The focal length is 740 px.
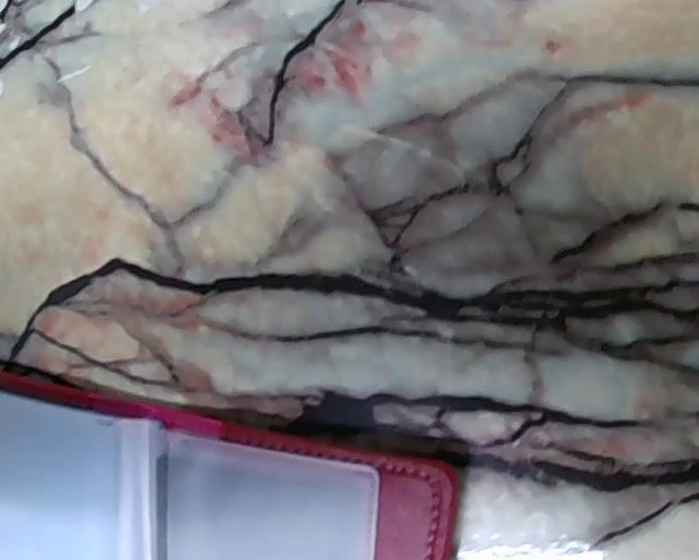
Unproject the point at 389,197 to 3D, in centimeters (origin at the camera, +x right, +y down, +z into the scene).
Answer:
(0.9, -1.7, 15.5)

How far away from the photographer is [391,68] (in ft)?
0.504

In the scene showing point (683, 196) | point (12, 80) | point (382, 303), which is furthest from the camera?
point (12, 80)

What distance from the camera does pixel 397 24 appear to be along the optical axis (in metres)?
0.152

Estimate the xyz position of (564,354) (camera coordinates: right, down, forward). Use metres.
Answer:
(0.044, 0.015, 0.143)

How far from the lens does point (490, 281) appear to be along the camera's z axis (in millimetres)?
148

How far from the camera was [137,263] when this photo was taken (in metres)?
0.182

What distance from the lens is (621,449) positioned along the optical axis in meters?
0.139

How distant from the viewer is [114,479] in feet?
0.583

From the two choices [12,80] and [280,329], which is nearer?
[280,329]

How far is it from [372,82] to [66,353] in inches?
4.43

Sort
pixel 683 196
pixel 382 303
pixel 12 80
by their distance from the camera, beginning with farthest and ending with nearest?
pixel 12 80 > pixel 382 303 > pixel 683 196

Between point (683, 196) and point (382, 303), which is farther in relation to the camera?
point (382, 303)

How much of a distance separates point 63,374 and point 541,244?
0.439ft

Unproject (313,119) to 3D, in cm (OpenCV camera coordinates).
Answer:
(-0.8, -3.6, 16.1)

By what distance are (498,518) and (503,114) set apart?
0.084 metres

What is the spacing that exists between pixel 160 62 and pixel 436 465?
118 millimetres

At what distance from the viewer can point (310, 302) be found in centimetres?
16.4

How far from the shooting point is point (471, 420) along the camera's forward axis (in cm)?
15.1

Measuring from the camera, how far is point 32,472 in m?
0.189

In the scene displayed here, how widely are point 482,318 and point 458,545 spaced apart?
0.051 meters

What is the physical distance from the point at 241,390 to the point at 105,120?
80 mm

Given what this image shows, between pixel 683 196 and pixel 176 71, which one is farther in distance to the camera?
pixel 176 71
